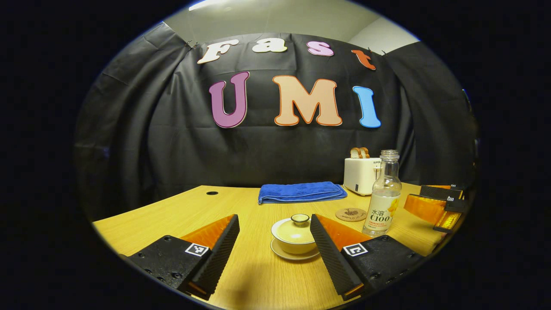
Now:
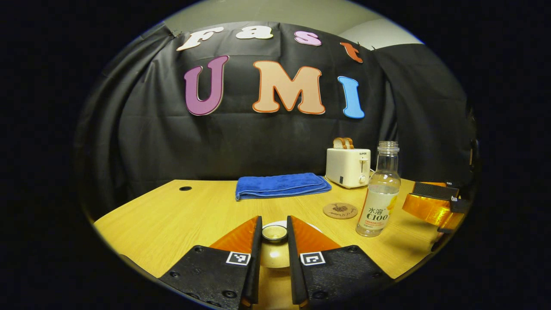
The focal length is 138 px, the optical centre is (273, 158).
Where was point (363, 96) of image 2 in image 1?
[379, 105]
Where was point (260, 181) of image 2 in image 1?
[281, 188]
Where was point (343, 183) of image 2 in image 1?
[358, 191]
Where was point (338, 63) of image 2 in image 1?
[352, 73]
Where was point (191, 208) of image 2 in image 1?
[217, 209]
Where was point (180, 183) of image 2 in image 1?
[207, 188]
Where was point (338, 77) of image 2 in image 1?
[353, 87]
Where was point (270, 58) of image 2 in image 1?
[287, 72]
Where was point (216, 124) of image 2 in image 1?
[242, 136]
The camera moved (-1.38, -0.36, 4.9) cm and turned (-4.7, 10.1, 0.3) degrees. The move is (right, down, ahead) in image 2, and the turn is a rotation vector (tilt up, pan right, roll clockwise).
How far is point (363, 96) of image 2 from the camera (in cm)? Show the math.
Match in image 1: (379, 105)
Lens distortion: too large to triangulate
Depth by eye ≈ 59.2 cm
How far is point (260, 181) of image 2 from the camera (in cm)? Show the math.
Match in image 1: (281, 188)
Lens distortion: small
Without the rotation = (281, 188) rotated by (4.7, -10.1, -0.3) degrees = (257, 176)
Parallax in y = 176 - 181 = -5 px, too small to triangulate
Depth by eye ≈ 52.3 cm
